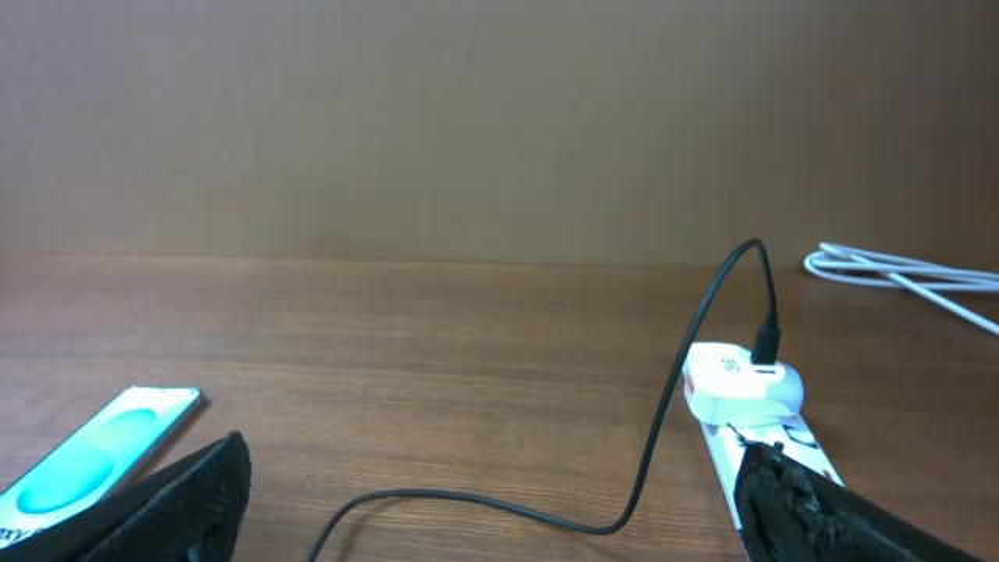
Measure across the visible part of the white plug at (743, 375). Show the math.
Actual size ≈ 5.4 cm
Endpoints: (743, 348), (743, 425)
Size in the image = 425 - 348 = 77 px
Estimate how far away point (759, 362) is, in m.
0.340
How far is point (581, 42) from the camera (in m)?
0.535
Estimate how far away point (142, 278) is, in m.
0.626
